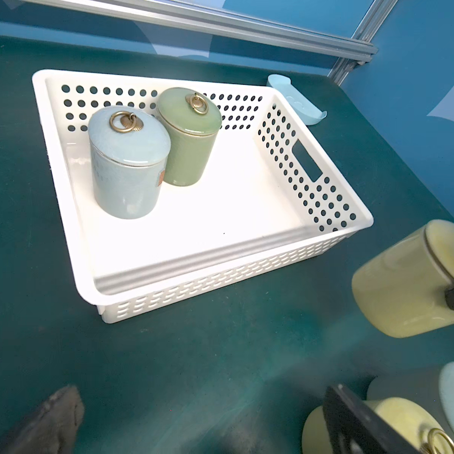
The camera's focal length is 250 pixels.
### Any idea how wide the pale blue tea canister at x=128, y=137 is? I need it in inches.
About 2.9 in

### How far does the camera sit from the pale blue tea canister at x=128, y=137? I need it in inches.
About 9.2 in

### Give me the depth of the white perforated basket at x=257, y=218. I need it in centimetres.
About 35.9 cm

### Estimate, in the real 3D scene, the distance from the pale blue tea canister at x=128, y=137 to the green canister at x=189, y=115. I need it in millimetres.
About 81 mm

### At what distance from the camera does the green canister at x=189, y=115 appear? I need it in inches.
About 11.0 in

